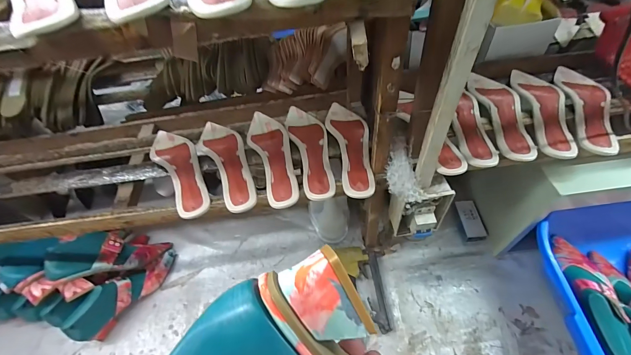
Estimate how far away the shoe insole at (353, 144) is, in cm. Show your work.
Edge pixels: (336, 102), (364, 199)
True span ~ 19.2 cm
Apparent span = sqrt((364 - 336)**2 + (199 - 102)**2) = 101 px
Focal length ~ 290 px
Depth = focal length * true span / apparent span = 290 * 19.2 / 101 = 55.1 cm
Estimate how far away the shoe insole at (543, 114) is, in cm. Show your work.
Edge pixels: (526, 73), (566, 159)
True span ~ 17.2 cm
Apparent span = sqrt((566 - 526)**2 + (159 - 73)**2) = 95 px
Depth = focal length * true span / apparent span = 290 * 17.2 / 95 = 52.5 cm
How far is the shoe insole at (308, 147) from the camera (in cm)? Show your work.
Edge pixels: (294, 106), (321, 200)
True span ~ 18.9 cm
Apparent span = sqrt((321 - 294)**2 + (200 - 106)**2) = 98 px
Depth = focal length * true span / apparent span = 290 * 18.9 / 98 = 55.9 cm
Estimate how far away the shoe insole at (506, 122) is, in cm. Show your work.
Edge pixels: (481, 75), (526, 161)
True span ~ 17.9 cm
Apparent span = sqrt((526 - 481)**2 + (161 - 75)**2) = 97 px
Depth = focal length * true span / apparent span = 290 * 17.9 / 97 = 53.5 cm
